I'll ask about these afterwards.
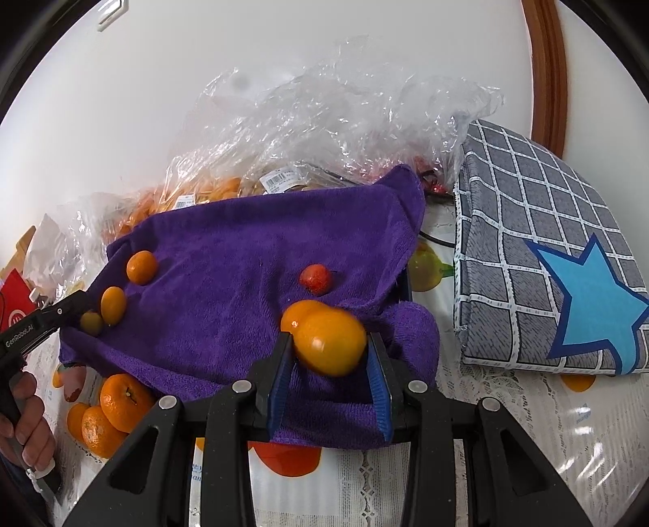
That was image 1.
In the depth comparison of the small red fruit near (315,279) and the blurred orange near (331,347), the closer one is the blurred orange.
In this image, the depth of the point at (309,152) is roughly 277mm.
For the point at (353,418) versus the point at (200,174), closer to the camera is the point at (353,418).
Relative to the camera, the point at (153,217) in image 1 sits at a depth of 283mm.
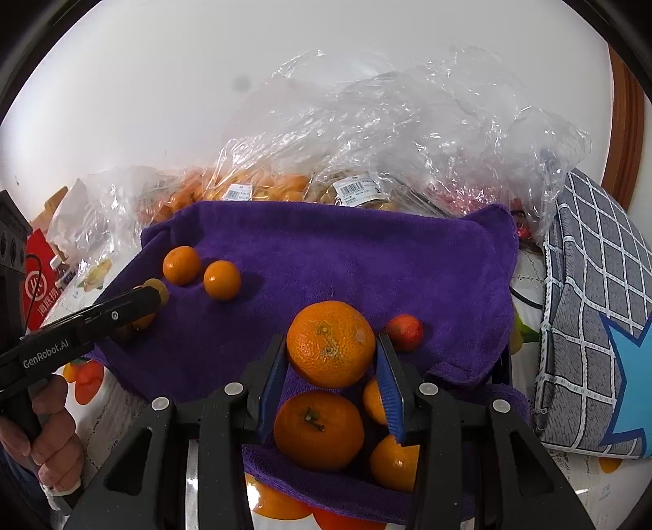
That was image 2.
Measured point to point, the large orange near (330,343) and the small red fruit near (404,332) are 61mm apart.
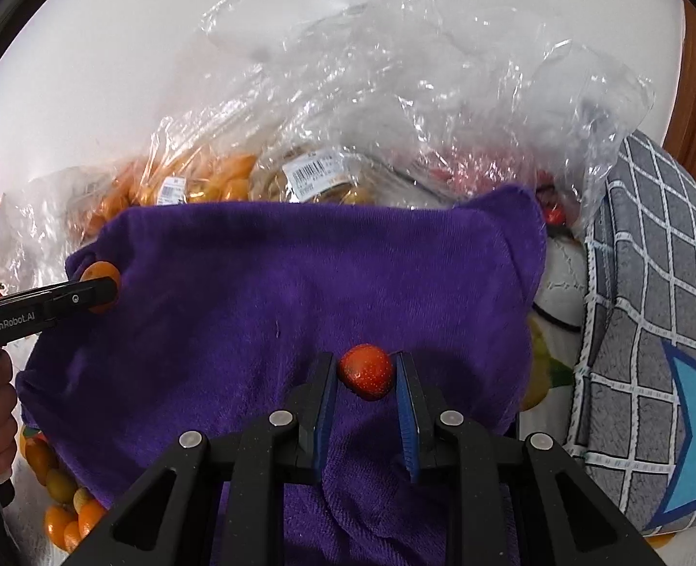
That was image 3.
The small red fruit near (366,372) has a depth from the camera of 105mm.
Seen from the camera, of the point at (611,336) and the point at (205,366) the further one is the point at (205,366).
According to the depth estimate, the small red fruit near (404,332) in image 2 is 142mm from the camera.
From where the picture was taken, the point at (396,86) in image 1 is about 189mm away.
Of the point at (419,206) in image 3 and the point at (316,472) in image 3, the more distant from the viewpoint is the point at (419,206) in image 3.
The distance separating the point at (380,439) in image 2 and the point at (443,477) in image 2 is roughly 78mm.
